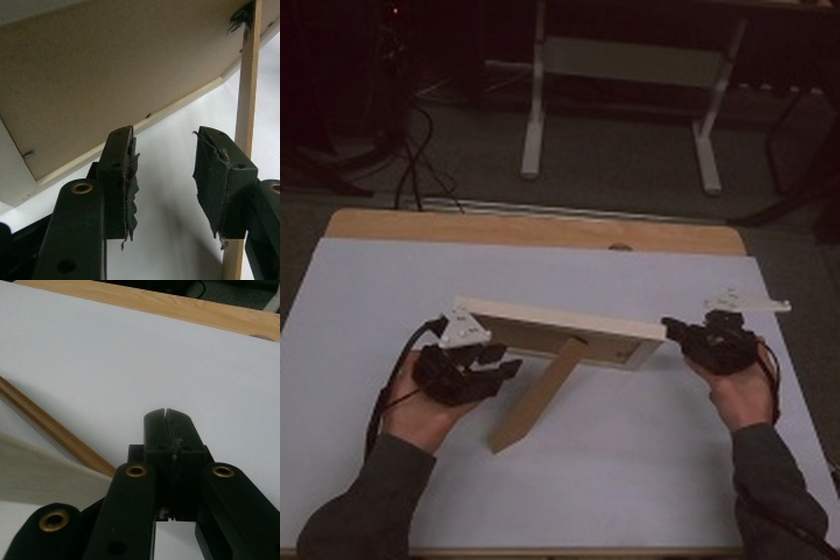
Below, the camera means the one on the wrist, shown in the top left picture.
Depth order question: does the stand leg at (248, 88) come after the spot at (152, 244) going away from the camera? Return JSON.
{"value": false}

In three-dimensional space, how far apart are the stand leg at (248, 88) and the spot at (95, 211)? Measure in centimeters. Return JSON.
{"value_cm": 10.4}

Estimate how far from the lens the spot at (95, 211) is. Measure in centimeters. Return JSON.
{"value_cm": 6.3}

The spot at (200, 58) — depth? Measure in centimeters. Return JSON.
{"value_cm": 17.9}

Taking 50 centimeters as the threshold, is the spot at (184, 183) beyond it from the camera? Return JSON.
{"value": false}

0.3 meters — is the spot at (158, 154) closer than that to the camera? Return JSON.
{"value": true}

